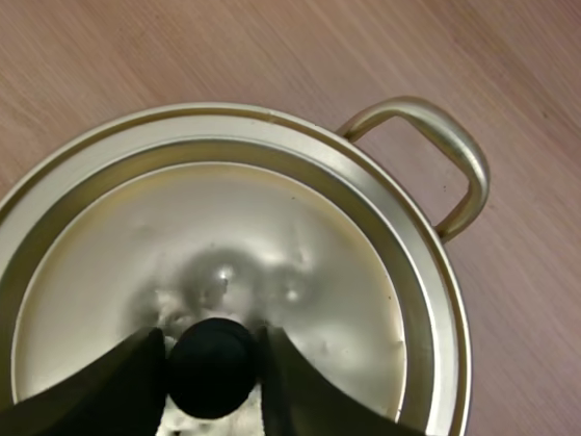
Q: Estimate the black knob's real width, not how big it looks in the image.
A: 25 mm.
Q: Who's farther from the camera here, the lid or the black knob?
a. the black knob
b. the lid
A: b
